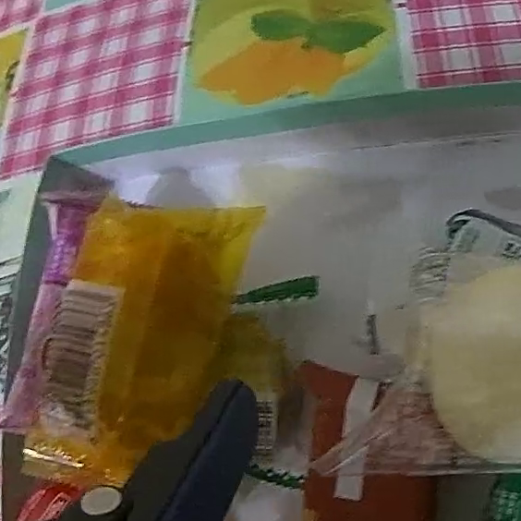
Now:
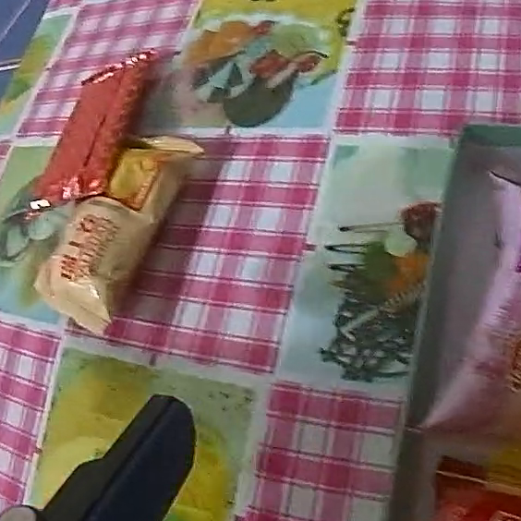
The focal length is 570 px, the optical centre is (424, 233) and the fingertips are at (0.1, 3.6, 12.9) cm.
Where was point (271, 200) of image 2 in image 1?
out of view
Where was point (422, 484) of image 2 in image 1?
[27, 474]
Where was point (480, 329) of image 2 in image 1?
[28, 338]
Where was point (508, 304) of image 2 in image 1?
[38, 313]
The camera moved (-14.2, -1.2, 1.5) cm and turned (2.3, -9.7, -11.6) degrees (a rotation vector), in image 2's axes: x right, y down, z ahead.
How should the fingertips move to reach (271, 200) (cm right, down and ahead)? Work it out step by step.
Match in image 1: out of view, so can't triangulate
Depth: about 26.7 cm
Right of the camera: about -7.4 cm
Down from the camera: about -1.6 cm
From the fingertips = (right, down, depth) - fingertips = (-7.4, -1.6, 26.7) - (0.1, 3.6, 12.9) = (-7.5, -5.2, 13.8) cm
Between the fingers? no
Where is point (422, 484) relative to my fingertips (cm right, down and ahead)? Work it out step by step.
Match in image 1: (27, 474)
Lens distortion: too large to triangulate
Depth: about 19.0 cm
Right of the camera: about -0.1 cm
Down from the camera: about 9.0 cm
From the fingertips = (right, down, depth) - fingertips = (-0.1, 9.0, 19.0) - (0.1, 3.6, 12.9) = (-0.2, 5.4, 6.1) cm
Between the fingers? no
